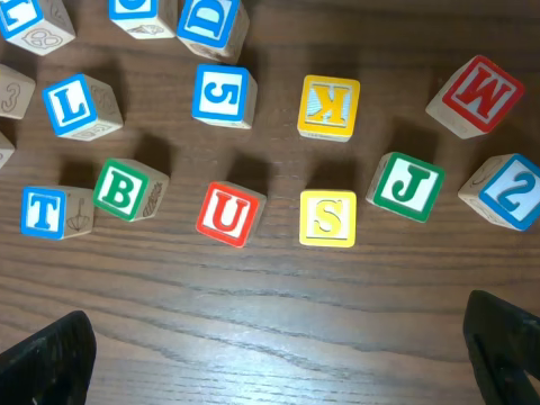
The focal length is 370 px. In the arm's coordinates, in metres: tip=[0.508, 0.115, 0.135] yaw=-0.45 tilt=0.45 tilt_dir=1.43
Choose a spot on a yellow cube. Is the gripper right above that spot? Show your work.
Yellow cube: at (327, 224)
Where the gripper would land: (300, 256)
Error right in the picture ≈ 0.017 m
Error up in the picture ≈ 0.023 m
Picture right, in the arm's axes = (cos(yaw), sin(yaw)) = (cos(-0.45), sin(-0.45)) = (0.900, -0.435)
Picture up, in the arm's axes = (-sin(yaw), cos(yaw)) = (0.435, 0.900)
Move = error right × picture right + error up × picture up = 0.017 × (0.900, -0.435) + 0.023 × (0.435, 0.900) = (0.025, 0.013) m
Goal = tip + move = (0.508, 0.115) + (0.025, 0.013) = (0.533, 0.128) m
Distance to move = √(0.025² + 0.013²) = 0.028 m
Lined up (within 0.02 m)? 0.028 ≥ 0.02, so no
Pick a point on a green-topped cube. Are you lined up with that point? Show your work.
Green-topped cube: at (407, 181)
Where the gripper would land: (300, 256)
Error right in the picture ≈ 0.058 m
Error up in the picture ≈ 0.046 m
Picture right, in the arm's axes = (cos(yaw), sin(yaw)) = (cos(-0.45), sin(-0.45)) = (0.900, -0.435)
Picture up, in the arm's axes = (-sin(yaw), cos(yaw)) = (0.435, 0.900)
Move = error right × picture right + error up × picture up = 0.058 × (0.900, -0.435) + 0.046 × (0.435, 0.900) = (0.072, 0.016) m
Goal = tip + move = (0.508, 0.115) + (0.072, 0.016) = (0.580, 0.131) m
Distance to move = √(0.072² + 0.016²) = 0.074 m
Lined up (within 0.02 m)? 0.074 ≥ 0.02, so no
